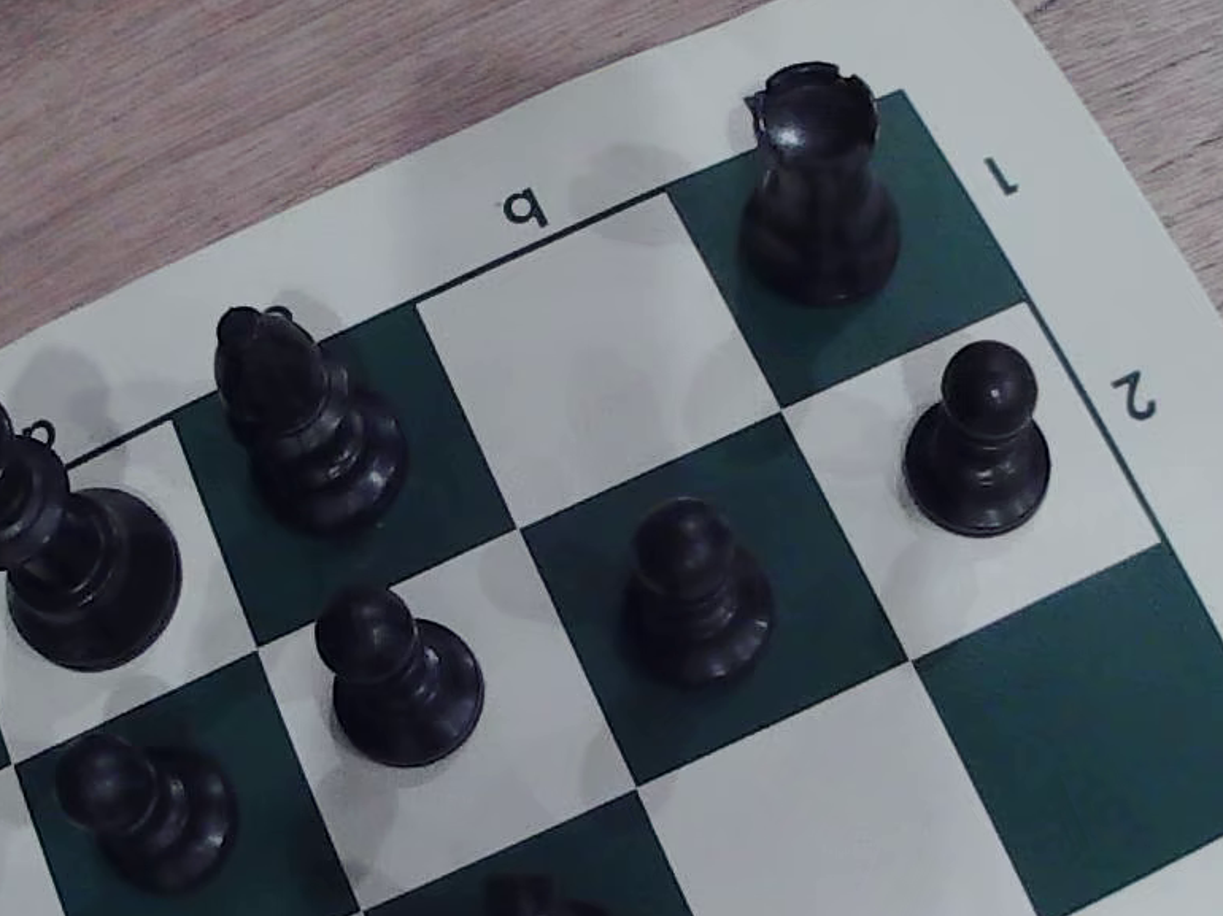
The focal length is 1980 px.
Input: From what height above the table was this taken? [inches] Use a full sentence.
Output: The camera is 9.4 in above the table.
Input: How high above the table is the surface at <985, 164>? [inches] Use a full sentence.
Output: Measured up from the table, the surface at <985, 164> is at 0.0 in.
